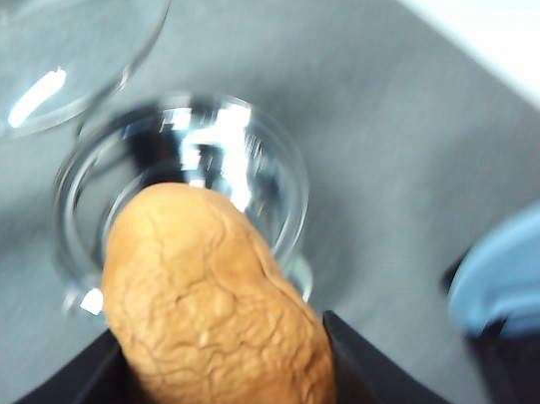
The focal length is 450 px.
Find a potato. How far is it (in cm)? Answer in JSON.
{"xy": [228, 352], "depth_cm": 9.1}
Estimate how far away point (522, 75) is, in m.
0.622
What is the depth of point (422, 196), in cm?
54.8
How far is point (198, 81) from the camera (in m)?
0.657
